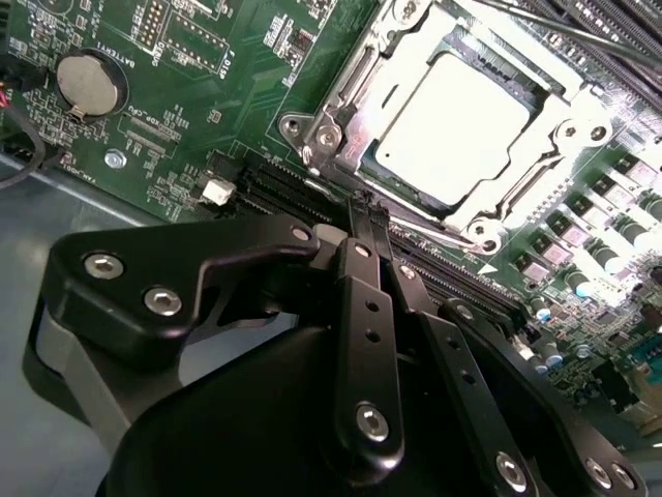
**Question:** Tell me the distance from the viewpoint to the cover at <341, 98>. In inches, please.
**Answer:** I'd estimate 5 inches.

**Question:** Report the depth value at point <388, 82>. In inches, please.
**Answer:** Point <388, 82> sits about 5 inches away.

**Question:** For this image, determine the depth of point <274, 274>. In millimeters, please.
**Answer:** That's 105 millimeters.

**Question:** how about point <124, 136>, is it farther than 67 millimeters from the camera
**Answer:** yep

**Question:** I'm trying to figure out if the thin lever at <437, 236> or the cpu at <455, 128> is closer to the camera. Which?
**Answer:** The cpu, I think.

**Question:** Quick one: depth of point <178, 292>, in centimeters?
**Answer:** Estimated at 7 centimeters.

